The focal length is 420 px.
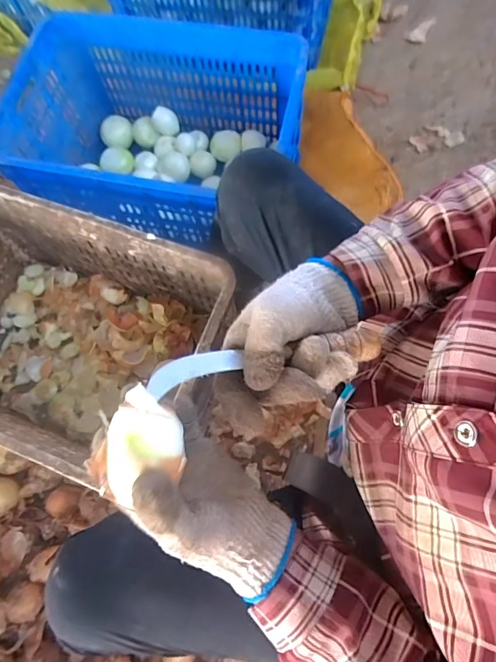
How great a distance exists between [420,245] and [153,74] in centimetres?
90.7

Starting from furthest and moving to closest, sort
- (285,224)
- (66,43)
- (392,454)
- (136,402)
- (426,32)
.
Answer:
(426,32), (66,43), (285,224), (392,454), (136,402)

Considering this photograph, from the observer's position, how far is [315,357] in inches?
11.41

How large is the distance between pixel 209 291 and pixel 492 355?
586 mm

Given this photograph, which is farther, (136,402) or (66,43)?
(66,43)

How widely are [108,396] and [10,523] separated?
0.265 metres

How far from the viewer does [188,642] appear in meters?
0.370

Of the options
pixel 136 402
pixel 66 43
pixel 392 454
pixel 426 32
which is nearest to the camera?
pixel 136 402

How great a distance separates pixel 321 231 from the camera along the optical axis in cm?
47.5

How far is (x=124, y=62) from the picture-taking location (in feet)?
3.121

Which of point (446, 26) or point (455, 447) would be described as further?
point (446, 26)

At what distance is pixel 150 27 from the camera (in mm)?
857

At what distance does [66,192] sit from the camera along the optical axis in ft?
2.688

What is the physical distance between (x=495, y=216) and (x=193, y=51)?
0.821m

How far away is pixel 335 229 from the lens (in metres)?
0.476

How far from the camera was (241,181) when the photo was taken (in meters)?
0.485

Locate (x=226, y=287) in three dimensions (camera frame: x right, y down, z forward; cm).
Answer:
(-3.2, -6.5, 62.6)

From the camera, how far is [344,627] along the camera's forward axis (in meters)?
0.271

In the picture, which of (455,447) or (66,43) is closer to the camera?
(455,447)

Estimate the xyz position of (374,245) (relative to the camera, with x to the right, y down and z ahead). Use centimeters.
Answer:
(10.1, -6.8, 33.1)

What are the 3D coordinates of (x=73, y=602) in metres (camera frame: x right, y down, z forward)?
(-0.154, 0.240, 0.366)

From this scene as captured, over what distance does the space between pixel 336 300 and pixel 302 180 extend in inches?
8.39

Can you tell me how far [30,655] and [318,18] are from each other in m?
1.447
